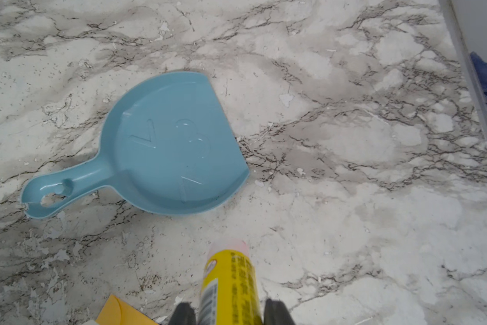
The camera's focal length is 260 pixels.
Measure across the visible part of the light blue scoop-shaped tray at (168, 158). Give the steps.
Physical span: about 20.7 cm
Edge pixels: (25, 211), (227, 122)
Span in pixels = sqrt((227 - 25)^2 + (211 - 122)^2) = 221 px
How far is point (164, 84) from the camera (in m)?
0.289
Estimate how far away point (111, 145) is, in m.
0.268
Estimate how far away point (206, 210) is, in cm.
25.6
